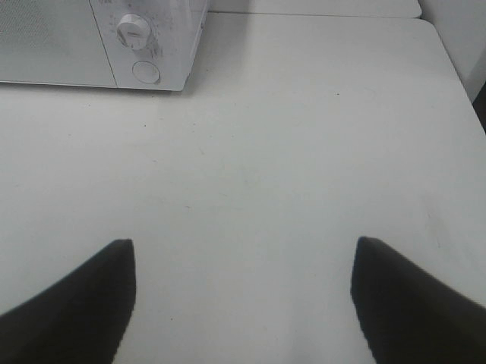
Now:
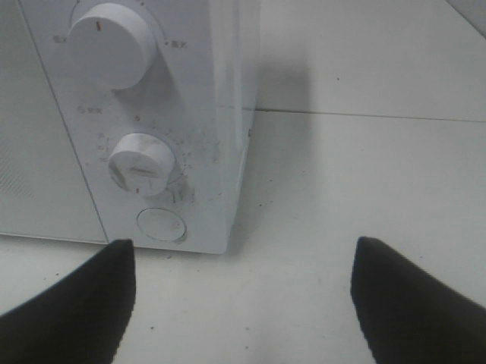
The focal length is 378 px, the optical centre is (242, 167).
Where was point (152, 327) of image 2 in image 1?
[145, 125]
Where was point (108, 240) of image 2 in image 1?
[116, 85]
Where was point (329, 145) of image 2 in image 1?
[256, 35]
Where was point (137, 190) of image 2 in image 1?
[131, 46]
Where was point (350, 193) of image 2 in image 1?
[264, 63]
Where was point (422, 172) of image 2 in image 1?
[312, 50]
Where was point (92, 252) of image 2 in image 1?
[107, 94]
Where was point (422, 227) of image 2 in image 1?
[301, 80]
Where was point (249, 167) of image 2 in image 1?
[202, 49]
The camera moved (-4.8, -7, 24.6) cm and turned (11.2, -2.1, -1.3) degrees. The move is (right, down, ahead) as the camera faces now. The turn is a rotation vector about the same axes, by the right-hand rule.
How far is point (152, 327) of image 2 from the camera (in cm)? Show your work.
Match in image 1: (145, 125)
Lens distortion: small
With the camera's turn undone = (145, 125) rotated by (-11.2, 2.1, 1.3) degrees = (160, 197)
Parallax in y = 197 - 327 = -130 px
Pixels from centre = 197 - 167 = 30 px
Depth = (focal length × move down - pixels from centre × move ahead) / parallax = (378 × (-7) - 30 × 24.6) / (-130) = (-2646 - 738) / (-130) = -3384 / (-130) = 26.0 cm
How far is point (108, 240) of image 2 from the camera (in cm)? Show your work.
Match in image 1: (116, 85)
Lens distortion: small
With the camera's turn undone = (116, 85) rotated by (-11.2, 2.1, 1.3) degrees = (135, 158)
Parallax in y = 158 - 240 = -82 px
Pixels from centre = 158 - 167 = -9 px
Depth = (focal length × move down - pixels from centre × move ahead) / parallax = (378 × (-7) - (-9) × 24.6) / (-82) = (-2646 - (-221.4)) / (-82) = -2424.6 / (-82) = 29.6 cm
